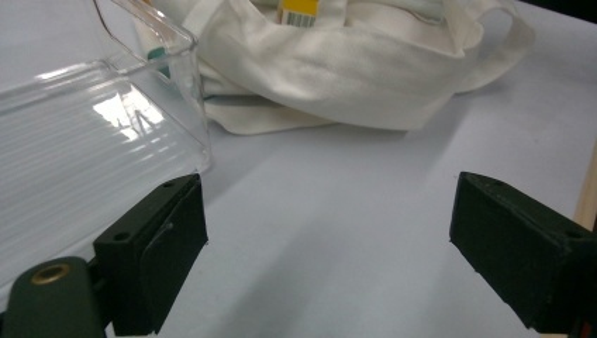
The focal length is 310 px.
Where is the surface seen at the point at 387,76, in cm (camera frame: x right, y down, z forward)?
(5.1, -5.2, 17.1)

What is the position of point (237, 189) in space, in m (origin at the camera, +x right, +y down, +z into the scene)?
(-0.035, 0.012, 0.179)

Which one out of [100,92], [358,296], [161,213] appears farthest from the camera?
[100,92]

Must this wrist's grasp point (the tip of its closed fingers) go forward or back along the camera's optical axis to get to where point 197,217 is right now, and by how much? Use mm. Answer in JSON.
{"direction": "back", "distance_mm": 21}

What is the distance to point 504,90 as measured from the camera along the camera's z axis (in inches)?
11.15

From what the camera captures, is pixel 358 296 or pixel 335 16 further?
pixel 335 16

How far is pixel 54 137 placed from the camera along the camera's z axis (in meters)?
0.19

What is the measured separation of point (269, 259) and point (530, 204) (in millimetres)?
112

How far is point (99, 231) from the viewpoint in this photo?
0.15 meters

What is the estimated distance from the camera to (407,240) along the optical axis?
0.553 feet

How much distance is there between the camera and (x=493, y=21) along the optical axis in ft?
1.28

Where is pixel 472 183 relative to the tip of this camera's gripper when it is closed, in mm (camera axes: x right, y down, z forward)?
(39, -2, -27)

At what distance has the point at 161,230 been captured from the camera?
7.1 cm

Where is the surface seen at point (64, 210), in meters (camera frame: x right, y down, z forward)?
(-0.122, 0.022, 0.158)

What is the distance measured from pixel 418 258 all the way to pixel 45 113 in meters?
0.25

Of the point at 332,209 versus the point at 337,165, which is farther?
the point at 337,165

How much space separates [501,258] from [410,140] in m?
0.16

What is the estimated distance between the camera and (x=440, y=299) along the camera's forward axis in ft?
0.49

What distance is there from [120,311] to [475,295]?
15.8cm

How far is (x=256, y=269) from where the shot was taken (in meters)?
0.15

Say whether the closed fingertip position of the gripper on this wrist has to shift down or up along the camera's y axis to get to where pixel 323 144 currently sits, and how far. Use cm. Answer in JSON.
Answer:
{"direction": "up", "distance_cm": 2.3}

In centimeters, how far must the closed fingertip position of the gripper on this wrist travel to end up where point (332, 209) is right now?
6.7

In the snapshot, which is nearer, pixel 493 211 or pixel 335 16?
pixel 493 211

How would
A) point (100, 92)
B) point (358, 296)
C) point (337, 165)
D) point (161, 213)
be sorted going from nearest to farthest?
point (161, 213), point (358, 296), point (337, 165), point (100, 92)

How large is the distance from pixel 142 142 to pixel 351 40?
0.466 feet

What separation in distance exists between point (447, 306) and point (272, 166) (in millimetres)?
121

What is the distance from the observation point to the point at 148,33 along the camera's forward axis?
0.751 feet
